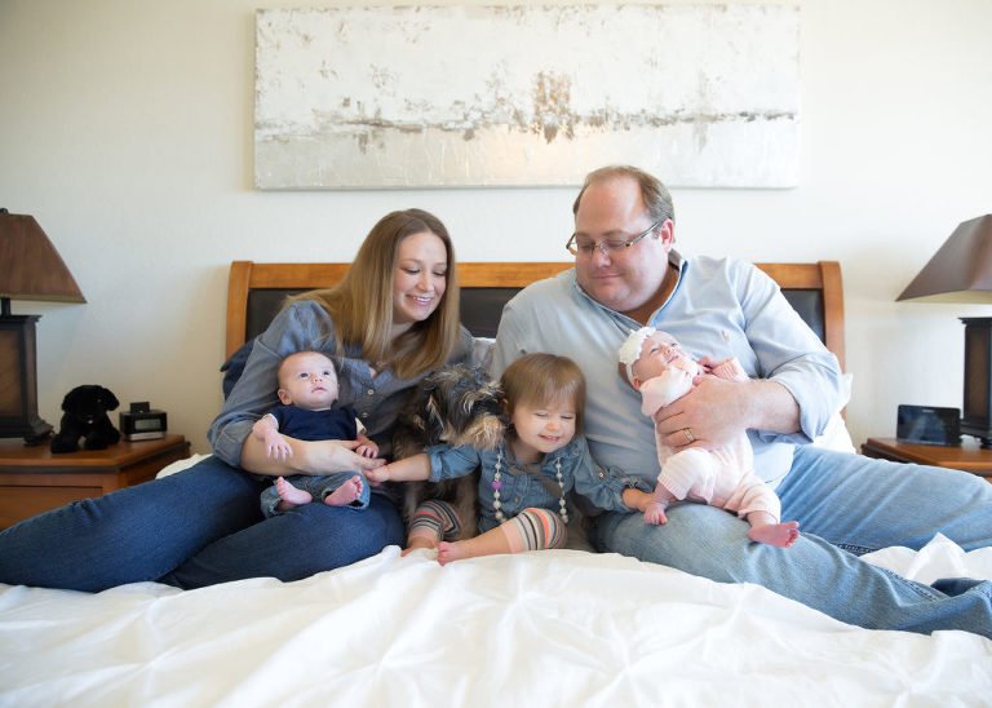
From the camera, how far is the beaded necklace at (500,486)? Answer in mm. ~1292 mm
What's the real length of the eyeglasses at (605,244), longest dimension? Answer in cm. ~17.1 cm
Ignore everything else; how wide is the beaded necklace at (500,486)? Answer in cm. ~12.3 cm
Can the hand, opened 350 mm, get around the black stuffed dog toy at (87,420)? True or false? true
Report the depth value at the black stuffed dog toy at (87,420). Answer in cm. ~171.2 cm
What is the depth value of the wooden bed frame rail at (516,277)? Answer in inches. ~73.6 in
